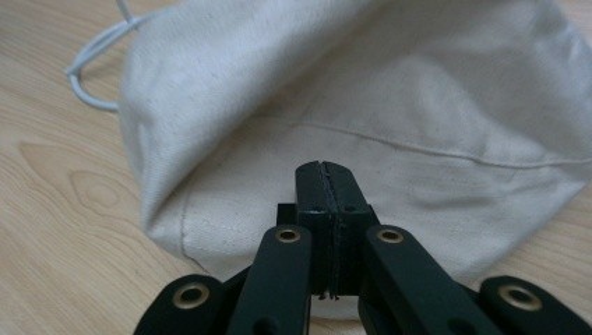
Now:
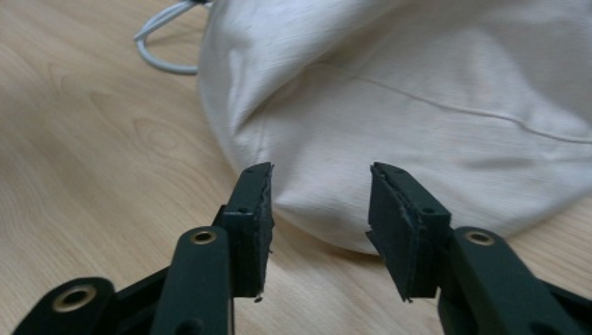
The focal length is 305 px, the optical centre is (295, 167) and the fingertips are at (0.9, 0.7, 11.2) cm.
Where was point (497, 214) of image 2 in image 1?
[458, 258]
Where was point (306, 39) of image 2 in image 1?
[213, 115]
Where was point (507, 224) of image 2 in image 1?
[470, 268]
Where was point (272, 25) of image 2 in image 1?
[174, 99]
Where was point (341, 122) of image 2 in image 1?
[289, 175]
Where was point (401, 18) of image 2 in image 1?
[338, 57]
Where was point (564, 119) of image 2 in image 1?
[520, 145]
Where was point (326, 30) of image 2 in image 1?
[237, 100]
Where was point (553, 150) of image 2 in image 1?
[510, 180]
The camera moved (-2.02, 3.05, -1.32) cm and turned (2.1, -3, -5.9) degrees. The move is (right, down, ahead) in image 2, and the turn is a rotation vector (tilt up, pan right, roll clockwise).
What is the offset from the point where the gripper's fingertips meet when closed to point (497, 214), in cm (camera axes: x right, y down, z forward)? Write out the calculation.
In image 1: (458, 258)
Lens distortion: small
Without the rotation = (458, 258) rotated by (-2.1, 3, 5.9) degrees = (470, 291)
Disparity in y = 291 - 214 = 77 px
Pixels from centre = 291 - 167 = 124 px
Depth = (focal length × move down - pixels from centre × move ahead) / disparity = (305 × 3.05 - 124 × (-1.32)) / 77 = (930.25 - (-163.68)) / 77 = 1093.93 / 77 = 14.2 cm
Right of the camera = (x - centre x) × depth / focal length = (497 - 295) × 14.2 / 305 = 9.4 cm
Down from the camera = (y - centre y) × depth / focal length = (214 - 167) × 14.2 / 305 = 2.2 cm
Offset = (right, down, depth) - fingertips = (9.4, 2.2, 14.2) - (0.9, 0.7, 11.2) = (8.5, 1.5, 3.0) cm
If I closed now, would that point be between the fingertips? no
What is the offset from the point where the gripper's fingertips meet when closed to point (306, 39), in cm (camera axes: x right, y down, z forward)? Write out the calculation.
In image 1: (213, 115)
Lens distortion: small
Without the rotation = (213, 115) rotated by (-2.1, 3, 5.9) degrees = (235, 120)
Disparity in y = 120 - 39 = 81 px
Pixels from centre = 120 - 167 = -47 px
Depth = (focal length × move down - pixels from centre × move ahead) / disparity = (305 × 3.05 - (-47) × (-1.32)) / 81 = (930.25 - 62.04) / 81 = 868.21 / 81 = 10.7 cm
Right of the camera = (x - centre x) × depth / focal length = (306 - 295) × 10.7 / 305 = 0.4 cm
Down from the camera = (y - centre y) × depth / focal length = (39 - 167) × 10.7 / 305 = -4.5 cm
Offset = (right, down, depth) - fingertips = (0.4, -4.5, 10.7) - (0.9, 0.7, 11.2) = (-0.5, -5.2, -0.5) cm
If I closed now, would that point be between the fingertips? no
